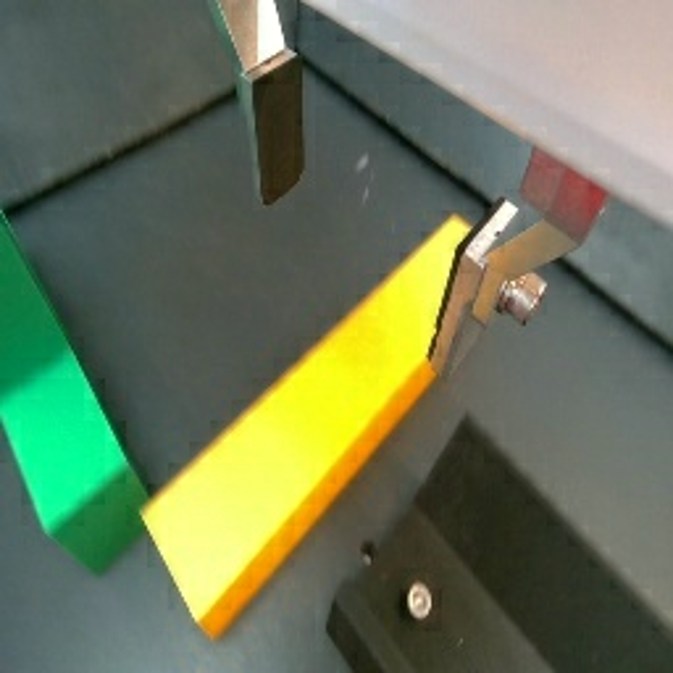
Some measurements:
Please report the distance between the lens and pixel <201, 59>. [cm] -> Looks like 32.8 cm.
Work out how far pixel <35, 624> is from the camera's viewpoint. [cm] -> Roughly 16.6 cm from the viewpoint.
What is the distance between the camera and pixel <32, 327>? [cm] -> Depth: 15.6 cm.
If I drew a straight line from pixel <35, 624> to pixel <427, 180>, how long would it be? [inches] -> Just about 12.0 in.
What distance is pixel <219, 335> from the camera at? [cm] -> Depth: 23.7 cm.
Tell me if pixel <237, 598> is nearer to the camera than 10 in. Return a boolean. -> true
